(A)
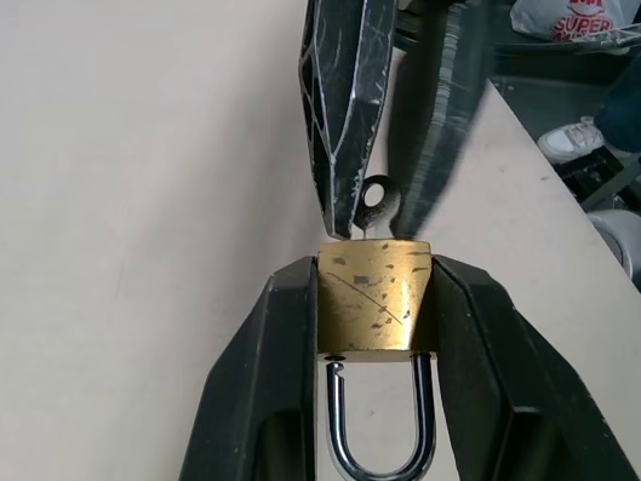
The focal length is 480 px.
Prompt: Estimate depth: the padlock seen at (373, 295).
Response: Around 9.3 centimeters.

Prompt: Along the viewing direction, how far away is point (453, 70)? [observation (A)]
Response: I'd estimate 9.2 centimeters.

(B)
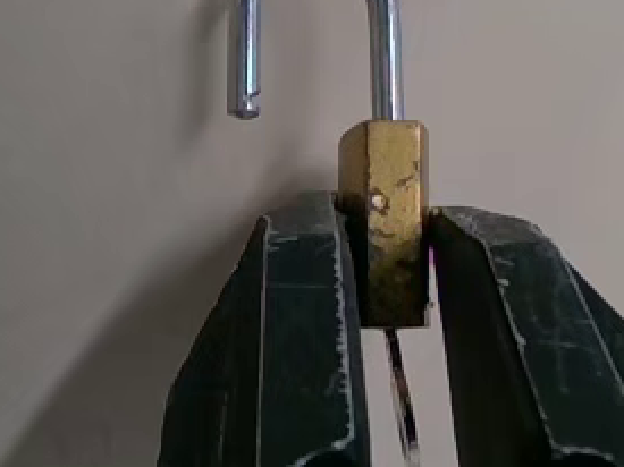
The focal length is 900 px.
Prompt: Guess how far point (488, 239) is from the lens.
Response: About 9.1 centimeters from the camera.

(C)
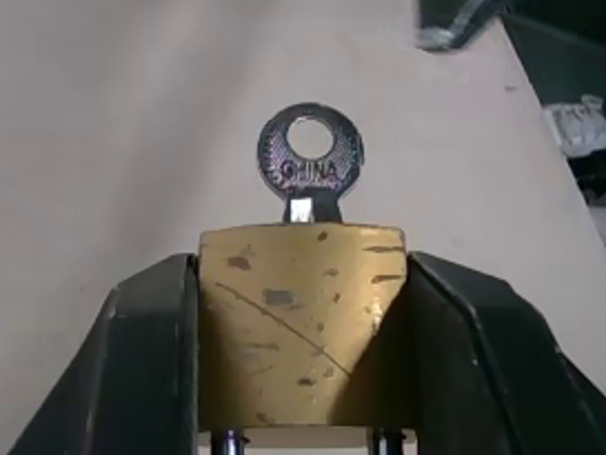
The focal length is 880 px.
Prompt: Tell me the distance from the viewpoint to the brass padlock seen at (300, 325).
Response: The depth is 8.8 centimeters.

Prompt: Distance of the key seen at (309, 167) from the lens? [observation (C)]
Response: Looks like 9.9 centimeters.

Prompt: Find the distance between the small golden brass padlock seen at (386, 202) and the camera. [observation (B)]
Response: The camera is 10.4 centimeters from the small golden brass padlock seen at (386, 202).

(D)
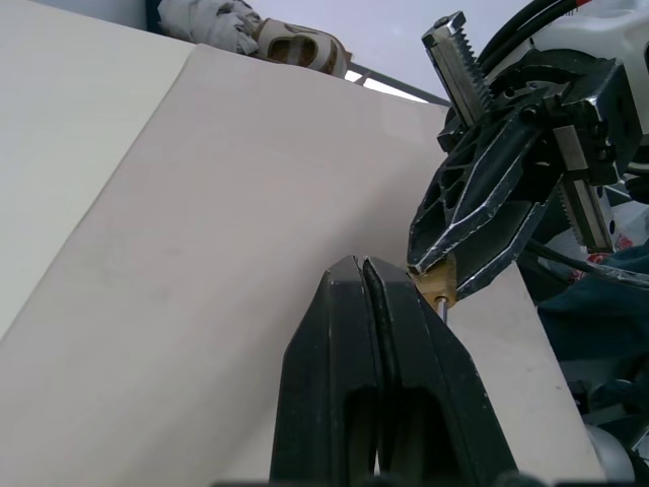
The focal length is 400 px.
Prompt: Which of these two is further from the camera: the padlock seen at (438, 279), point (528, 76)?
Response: I'd go with point (528, 76).

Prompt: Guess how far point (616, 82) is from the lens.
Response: The depth is 12.3 centimeters.

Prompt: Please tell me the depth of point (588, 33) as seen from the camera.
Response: Estimated at 13.1 centimeters.

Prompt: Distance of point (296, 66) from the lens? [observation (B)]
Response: About 10.6 centimeters from the camera.

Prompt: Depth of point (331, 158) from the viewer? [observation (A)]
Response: It's roughly 9.4 centimeters from the lens.

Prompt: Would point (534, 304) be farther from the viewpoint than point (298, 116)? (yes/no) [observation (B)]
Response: No

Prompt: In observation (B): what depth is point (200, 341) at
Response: Somewhere near 8.5 centimeters.

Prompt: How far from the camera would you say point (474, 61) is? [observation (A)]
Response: Its depth is about 9.3 centimeters.

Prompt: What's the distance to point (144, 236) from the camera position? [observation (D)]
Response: It's about 29.2 centimeters away.

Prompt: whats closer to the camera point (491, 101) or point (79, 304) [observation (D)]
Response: That's point (491, 101).

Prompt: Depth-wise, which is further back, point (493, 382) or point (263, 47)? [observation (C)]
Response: Point (263, 47), by depth.

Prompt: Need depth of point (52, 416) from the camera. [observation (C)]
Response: I'd say 6.9 centimeters.

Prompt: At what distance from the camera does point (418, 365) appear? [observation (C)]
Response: Estimated at 9.0 centimeters.

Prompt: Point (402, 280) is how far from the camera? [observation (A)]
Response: Depth: 9.3 centimeters.

